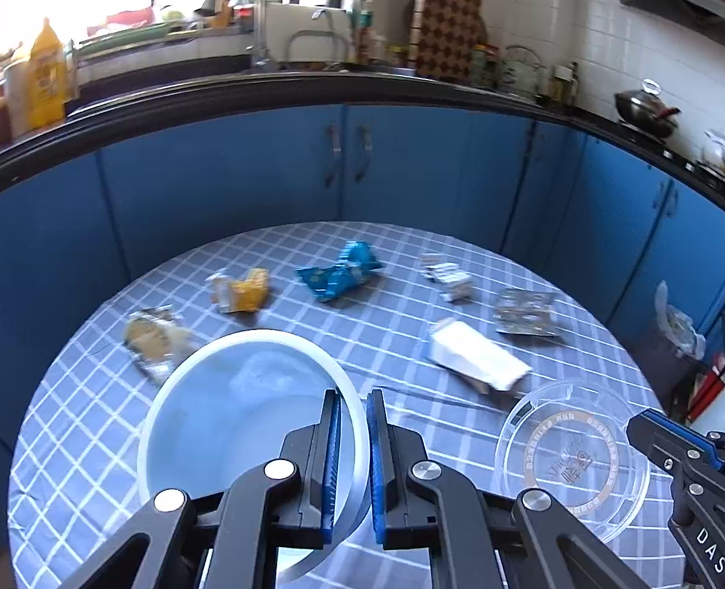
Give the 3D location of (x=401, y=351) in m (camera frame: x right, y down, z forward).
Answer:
(0.032, 0.046, 0.284)

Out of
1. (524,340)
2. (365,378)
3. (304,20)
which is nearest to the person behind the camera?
(365,378)

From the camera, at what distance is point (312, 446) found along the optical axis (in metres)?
0.09

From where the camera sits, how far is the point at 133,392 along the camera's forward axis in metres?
0.22

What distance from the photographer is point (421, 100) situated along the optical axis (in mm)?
607

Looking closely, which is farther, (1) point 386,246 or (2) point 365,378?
(1) point 386,246

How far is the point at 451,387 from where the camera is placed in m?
0.26

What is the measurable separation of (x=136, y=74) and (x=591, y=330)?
3.426 ft

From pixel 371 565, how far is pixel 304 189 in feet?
1.69

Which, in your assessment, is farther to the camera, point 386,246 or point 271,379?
point 386,246

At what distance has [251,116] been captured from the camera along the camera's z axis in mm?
423

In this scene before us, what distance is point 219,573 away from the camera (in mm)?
42

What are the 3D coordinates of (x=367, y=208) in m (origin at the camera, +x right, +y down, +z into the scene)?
(0.011, -0.164, 0.663)

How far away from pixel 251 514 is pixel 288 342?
67 millimetres

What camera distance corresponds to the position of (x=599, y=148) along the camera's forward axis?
103.1 cm

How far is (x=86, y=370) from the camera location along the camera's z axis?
22.9 cm

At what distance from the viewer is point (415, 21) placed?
898 millimetres

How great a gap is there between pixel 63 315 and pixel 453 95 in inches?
31.77

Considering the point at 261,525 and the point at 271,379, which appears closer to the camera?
the point at 261,525

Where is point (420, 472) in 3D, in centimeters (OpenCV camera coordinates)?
(1.4, 4.1, 7.4)

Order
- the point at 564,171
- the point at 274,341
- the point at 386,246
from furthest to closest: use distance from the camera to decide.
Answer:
the point at 564,171
the point at 386,246
the point at 274,341

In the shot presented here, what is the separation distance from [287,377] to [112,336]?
237 mm
